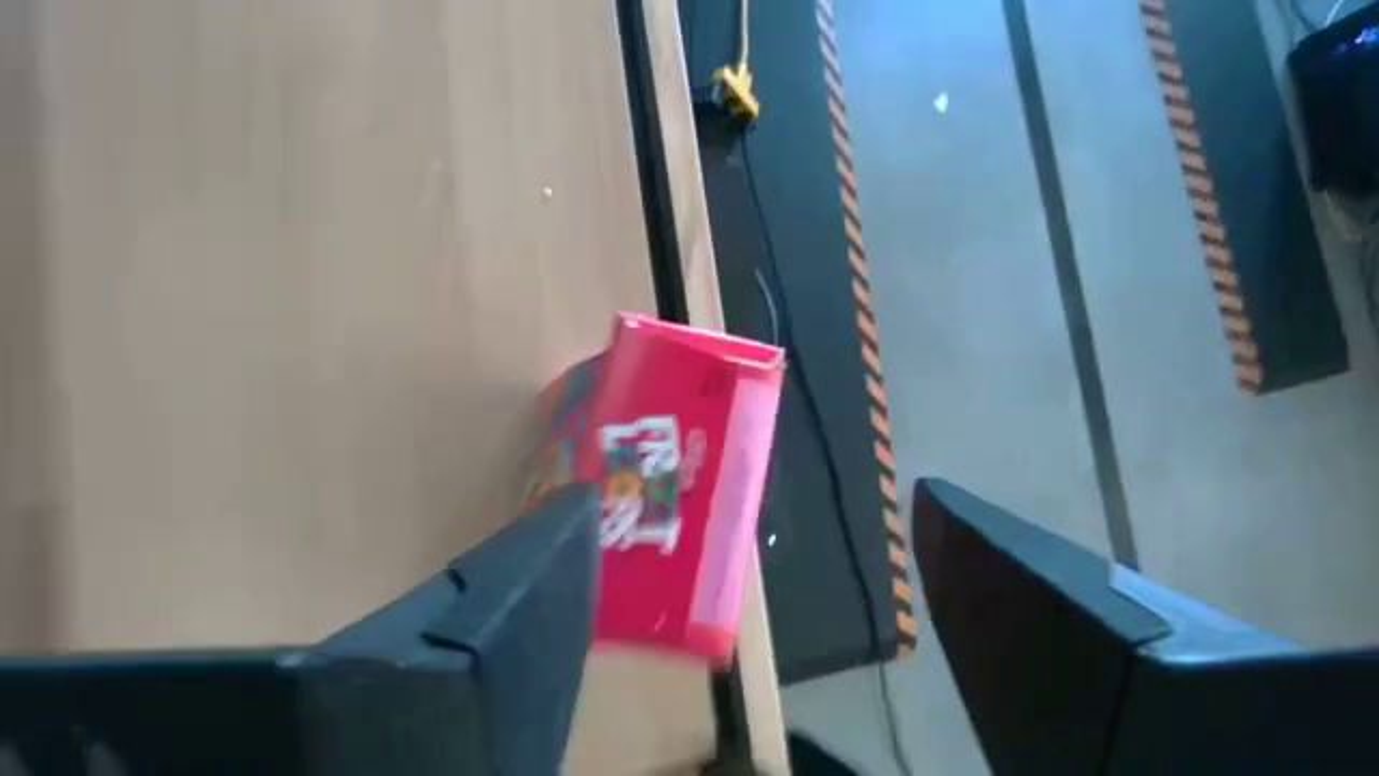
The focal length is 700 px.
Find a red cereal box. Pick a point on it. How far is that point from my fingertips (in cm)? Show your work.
Where the fingertips would meet: at (770, 509), depth ~ 10.9 cm
Red cereal box: at (658, 410), depth ~ 15.3 cm
Forward = object depth - fingertip depth = 15.3 - 10.9 = 4.4 cm
Right of the fingertips ~ -2.0 cm
Down from the fingertips ~ -1.4 cm
Total distance = sqrt(forward**2 + right**2 + down**2) = sqrt(4.4**2 + (-2.0)**2 + (-1.4)**2) = 5.0 cm
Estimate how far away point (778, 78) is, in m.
1.384
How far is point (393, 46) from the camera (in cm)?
26.6
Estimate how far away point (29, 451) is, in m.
0.210
